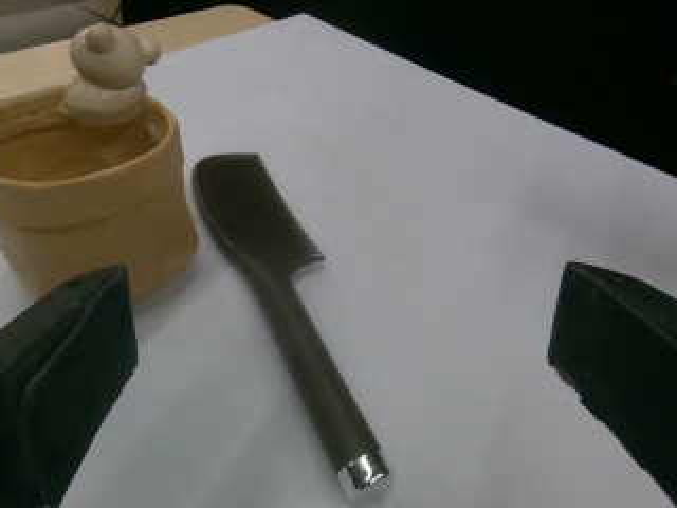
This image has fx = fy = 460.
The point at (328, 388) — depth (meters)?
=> 0.18 meters
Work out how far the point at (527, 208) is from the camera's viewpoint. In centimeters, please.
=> 34 centimeters
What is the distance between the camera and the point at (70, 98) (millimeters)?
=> 171 millimeters
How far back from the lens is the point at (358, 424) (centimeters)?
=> 17 centimeters
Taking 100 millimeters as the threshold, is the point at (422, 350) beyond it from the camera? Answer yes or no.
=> Yes
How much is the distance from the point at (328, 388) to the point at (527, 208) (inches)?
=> 9 inches
